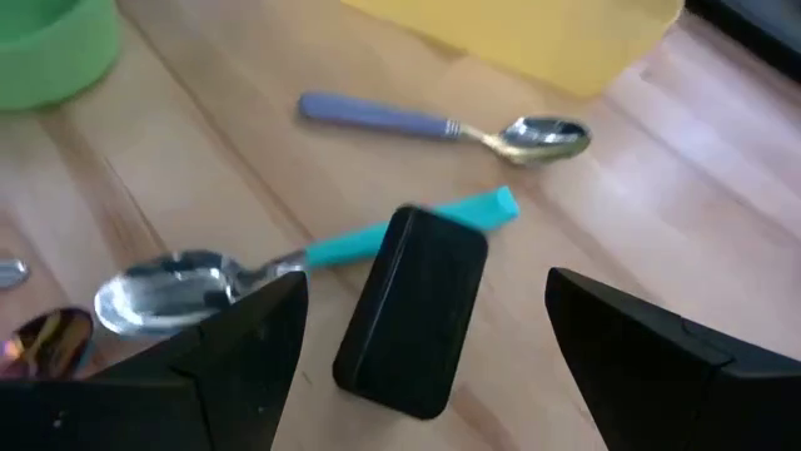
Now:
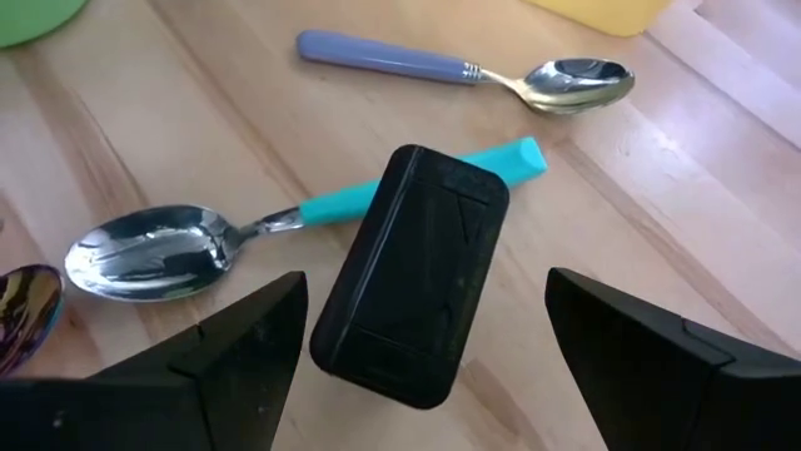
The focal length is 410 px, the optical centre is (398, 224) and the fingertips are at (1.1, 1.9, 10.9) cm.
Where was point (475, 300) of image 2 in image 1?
[463, 330]
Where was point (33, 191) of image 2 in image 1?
[60, 240]
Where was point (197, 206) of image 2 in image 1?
[213, 250]
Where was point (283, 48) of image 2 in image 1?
[287, 107]
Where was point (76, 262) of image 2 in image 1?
[108, 304]
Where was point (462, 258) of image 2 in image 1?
[453, 296]
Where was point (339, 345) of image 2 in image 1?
[357, 370]
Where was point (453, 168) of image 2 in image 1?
[444, 225]
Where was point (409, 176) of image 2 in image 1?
[408, 231]
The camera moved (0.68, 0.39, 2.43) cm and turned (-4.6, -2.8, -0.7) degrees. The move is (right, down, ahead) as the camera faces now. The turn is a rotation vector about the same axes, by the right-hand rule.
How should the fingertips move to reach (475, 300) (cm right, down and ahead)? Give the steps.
Match in image 1: (463, 330)
Lens distortion: small
Corrected for the turn = (463, 330) rotated by (4.6, 2.8, 0.7) degrees = (481, 297)
Disparity in x = 481 - 475 = 6 px, too small to triangulate
Depth: about 9.9 cm
Right of the camera = (x - centre x) * depth / focal length = (475 - 398) * 9.9 / 410 = 1.9 cm
Down from the camera = (y - centre y) * depth / focal length = (300 - 224) * 9.9 / 410 = 1.8 cm
From the fingertips = (right, down, depth) - fingertips = (1.9, 1.8, 9.9) - (1.1, 1.9, 10.9) = (0.8, -0.1, -1.0) cm
Between the fingers? yes
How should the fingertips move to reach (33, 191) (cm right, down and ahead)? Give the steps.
Match in image 1: (60, 240)
Lens distortion: small
Corrected for the turn = (60, 240) rotated by (4.6, 2.8, 0.7) degrees = (92, 203)
Disparity in x = 92 - 33 = 59 px
Pixels from centre = 92 - 398 = -306 px
Depth = (focal length * move right - pixels from centre * move ahead) / disparity = (410 * 0.68 - (-306) * 2.43) / 59 = (278.8 - (-743.58)) / 59 = 1022.38 / 59 = 17.3 cm
Right of the camera: about -15.6 cm
Down from the camera: about -1.4 cm
From the fingertips = (right, down, depth) - fingertips = (-15.6, -1.4, 17.3) - (1.1, 1.9, 10.9) = (-16.7, -3.3, 6.4) cm
Between the fingers? no
